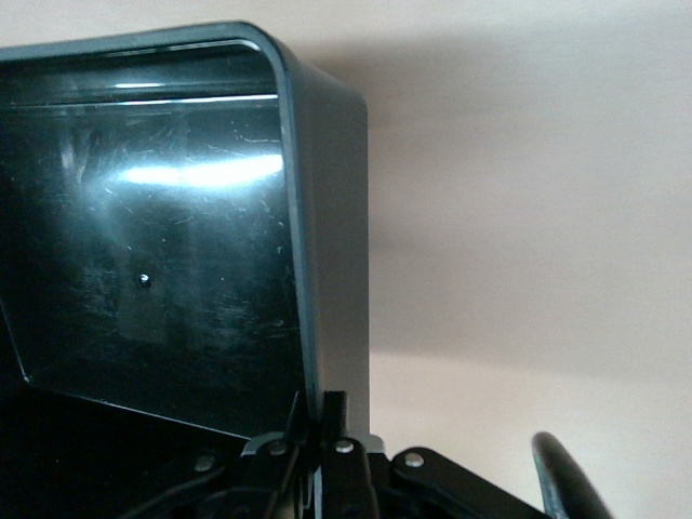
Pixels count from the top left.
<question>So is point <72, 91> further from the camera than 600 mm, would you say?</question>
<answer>no</answer>
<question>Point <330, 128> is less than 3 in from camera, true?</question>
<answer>no</answer>
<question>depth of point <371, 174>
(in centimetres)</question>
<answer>roughly 31.1 cm</answer>
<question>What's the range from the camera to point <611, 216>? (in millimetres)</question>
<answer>roughly 284 mm</answer>
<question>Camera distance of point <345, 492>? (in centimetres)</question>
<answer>roughly 9.1 cm</answer>
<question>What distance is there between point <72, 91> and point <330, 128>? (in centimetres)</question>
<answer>roughly 17.6 cm</answer>
